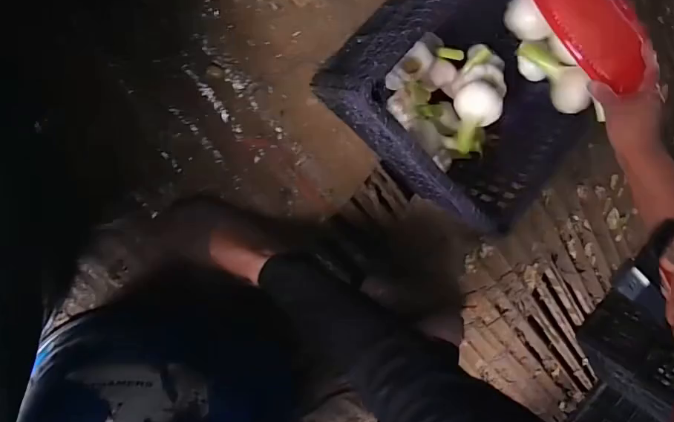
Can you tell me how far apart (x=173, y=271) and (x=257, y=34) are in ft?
1.25

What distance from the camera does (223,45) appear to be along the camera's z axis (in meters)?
0.63

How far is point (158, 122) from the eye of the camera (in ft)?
2.12

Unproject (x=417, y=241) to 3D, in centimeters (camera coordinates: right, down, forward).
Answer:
(14.5, 5.7, 82.0)

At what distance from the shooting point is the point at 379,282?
85.1 centimetres

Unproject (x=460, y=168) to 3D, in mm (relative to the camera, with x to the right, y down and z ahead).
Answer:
(204, -69, 730)

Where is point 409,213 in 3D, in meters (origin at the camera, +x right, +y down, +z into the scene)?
(0.130, 0.006, 0.809)

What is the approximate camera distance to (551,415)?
1.23 metres

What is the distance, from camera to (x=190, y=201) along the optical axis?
0.69 meters

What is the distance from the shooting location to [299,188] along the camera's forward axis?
2.436 feet

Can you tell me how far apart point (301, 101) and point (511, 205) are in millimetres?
353

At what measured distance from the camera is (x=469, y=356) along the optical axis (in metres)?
0.99

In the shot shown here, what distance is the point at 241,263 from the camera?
657mm

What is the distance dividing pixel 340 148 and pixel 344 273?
22.1 cm

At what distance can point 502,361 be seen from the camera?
103.9cm
